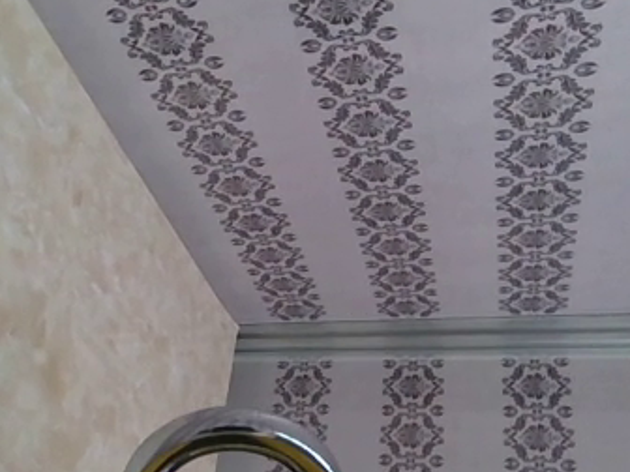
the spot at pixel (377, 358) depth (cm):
90
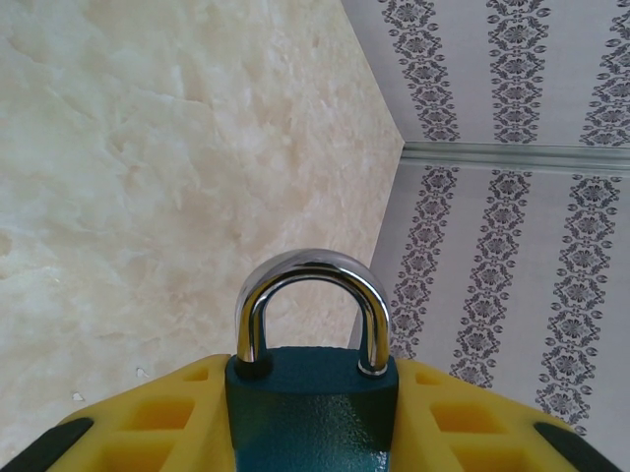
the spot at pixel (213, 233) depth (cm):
37
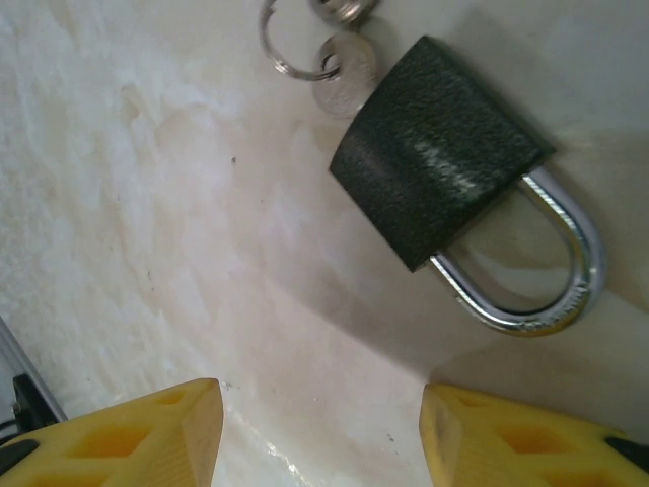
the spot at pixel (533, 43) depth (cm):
6
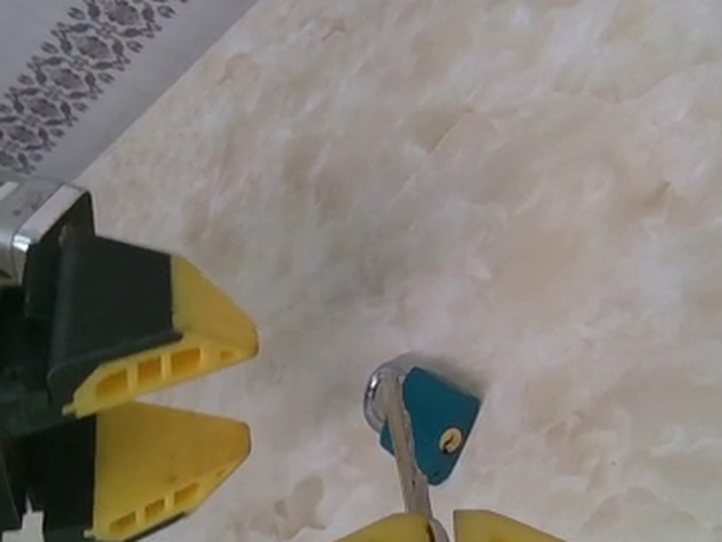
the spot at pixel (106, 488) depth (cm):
29
